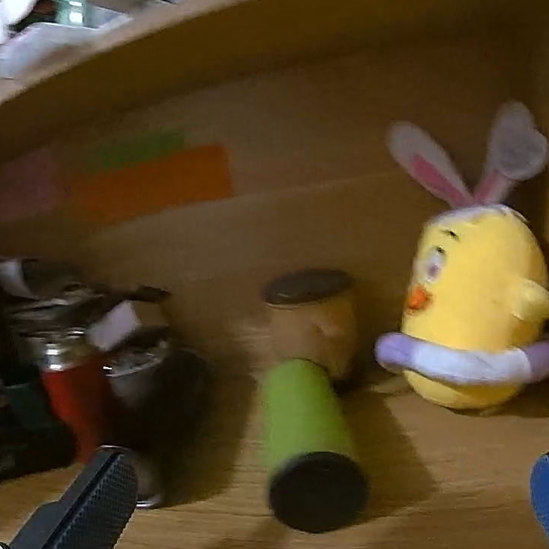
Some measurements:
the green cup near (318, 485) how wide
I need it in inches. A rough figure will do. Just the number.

2

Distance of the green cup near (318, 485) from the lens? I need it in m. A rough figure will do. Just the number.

0.28

